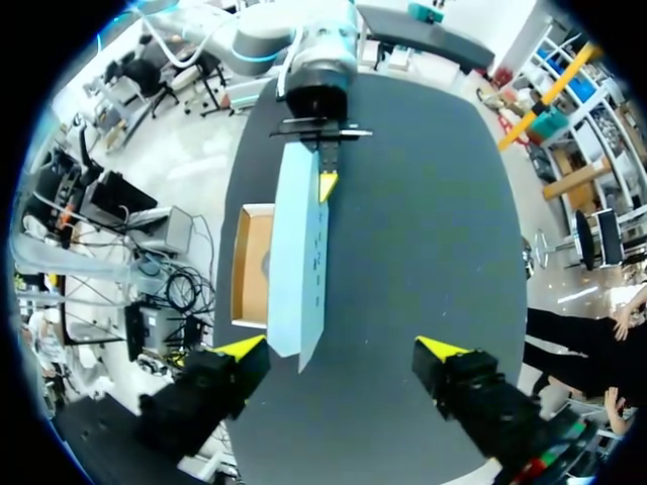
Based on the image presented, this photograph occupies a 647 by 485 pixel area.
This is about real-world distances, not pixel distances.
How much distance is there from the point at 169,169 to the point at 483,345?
212.8 cm

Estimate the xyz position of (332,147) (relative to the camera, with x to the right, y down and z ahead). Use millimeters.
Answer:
(-8, -143, 243)

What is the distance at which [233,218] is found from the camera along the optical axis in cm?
36.7

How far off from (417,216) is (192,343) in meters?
1.215

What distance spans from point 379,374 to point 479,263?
0.983 ft

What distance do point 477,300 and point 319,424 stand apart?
39.3 centimetres

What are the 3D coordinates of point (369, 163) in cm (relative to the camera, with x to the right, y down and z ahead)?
(6.4, -19.7, 39.9)

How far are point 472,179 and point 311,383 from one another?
0.558 metres

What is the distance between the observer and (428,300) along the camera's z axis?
0.355 metres

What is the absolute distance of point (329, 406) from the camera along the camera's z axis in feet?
1.031

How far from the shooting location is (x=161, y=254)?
0.868 m

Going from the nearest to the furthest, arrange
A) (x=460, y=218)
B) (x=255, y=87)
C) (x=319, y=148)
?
(x=319, y=148), (x=460, y=218), (x=255, y=87)

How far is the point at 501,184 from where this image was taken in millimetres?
416

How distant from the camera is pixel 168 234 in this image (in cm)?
81.2

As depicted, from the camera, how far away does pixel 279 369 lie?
32.3 cm

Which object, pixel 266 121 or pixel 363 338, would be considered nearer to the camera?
pixel 363 338

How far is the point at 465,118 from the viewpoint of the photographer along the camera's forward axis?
454mm

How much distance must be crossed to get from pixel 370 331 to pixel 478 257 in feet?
0.900

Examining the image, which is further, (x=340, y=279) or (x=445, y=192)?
(x=445, y=192)

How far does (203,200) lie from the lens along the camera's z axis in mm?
1158

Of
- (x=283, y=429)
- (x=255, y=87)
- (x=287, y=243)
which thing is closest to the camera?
(x=287, y=243)

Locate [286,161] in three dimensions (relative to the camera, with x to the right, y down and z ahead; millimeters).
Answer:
(-50, -96, 186)

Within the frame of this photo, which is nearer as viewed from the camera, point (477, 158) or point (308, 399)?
point (308, 399)
